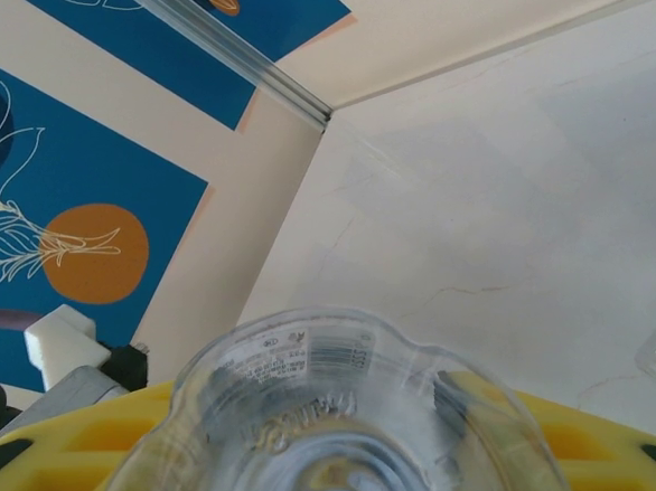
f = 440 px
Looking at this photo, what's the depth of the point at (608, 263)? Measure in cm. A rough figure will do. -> 31 cm
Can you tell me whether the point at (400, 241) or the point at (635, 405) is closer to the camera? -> The point at (635, 405)
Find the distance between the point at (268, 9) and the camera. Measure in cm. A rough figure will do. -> 65 cm
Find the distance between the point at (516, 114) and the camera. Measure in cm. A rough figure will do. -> 45 cm
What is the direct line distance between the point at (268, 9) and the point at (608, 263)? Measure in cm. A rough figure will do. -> 58 cm
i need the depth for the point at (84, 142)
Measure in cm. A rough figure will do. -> 67 cm
